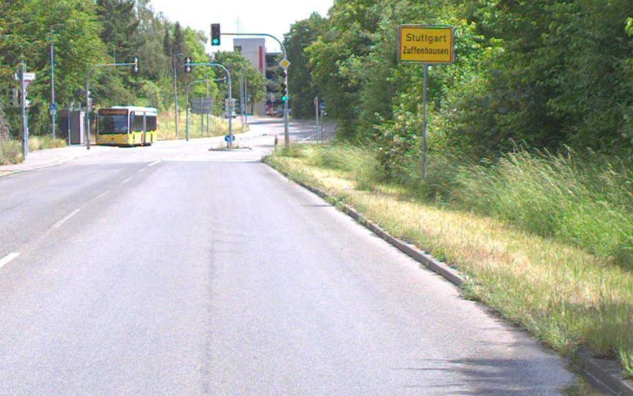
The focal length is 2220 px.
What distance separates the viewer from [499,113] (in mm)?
41624

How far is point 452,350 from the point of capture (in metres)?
14.5

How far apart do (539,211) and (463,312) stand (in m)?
12.6

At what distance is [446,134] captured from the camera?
148 feet

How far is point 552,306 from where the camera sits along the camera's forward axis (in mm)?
16101

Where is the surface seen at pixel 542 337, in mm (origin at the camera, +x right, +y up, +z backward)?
(1553, -951, -15379)

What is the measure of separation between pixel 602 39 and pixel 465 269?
1537 centimetres

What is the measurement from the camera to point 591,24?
116 feet

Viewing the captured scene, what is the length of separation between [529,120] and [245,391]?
90.7ft

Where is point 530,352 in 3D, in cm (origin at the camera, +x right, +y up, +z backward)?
(137, -98, -1426)

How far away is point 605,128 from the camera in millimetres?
36980

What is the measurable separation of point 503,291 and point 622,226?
21.2 ft

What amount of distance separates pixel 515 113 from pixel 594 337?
26058 mm

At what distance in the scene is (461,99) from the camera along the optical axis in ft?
159

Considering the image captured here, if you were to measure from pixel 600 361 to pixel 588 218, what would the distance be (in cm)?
1255

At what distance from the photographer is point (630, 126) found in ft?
114

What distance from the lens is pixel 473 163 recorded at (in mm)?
38826

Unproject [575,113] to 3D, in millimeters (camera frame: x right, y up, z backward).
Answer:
(4419, 1439, -38104)
